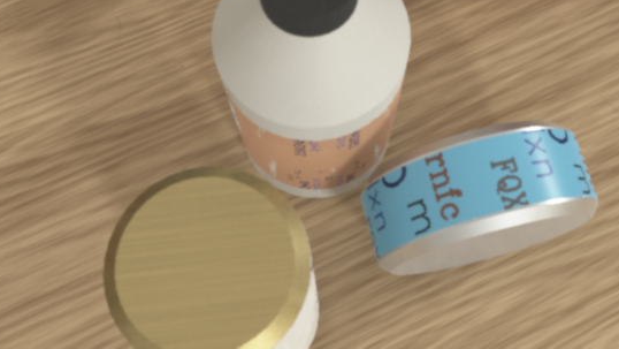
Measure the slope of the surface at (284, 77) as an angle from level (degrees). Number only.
53

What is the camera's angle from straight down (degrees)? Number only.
16

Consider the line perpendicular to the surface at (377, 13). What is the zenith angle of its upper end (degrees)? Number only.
53

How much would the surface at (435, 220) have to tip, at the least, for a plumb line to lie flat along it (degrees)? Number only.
56

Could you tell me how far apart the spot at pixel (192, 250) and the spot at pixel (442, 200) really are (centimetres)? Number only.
9.4

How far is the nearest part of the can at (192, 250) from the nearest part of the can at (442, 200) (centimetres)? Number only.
2.5

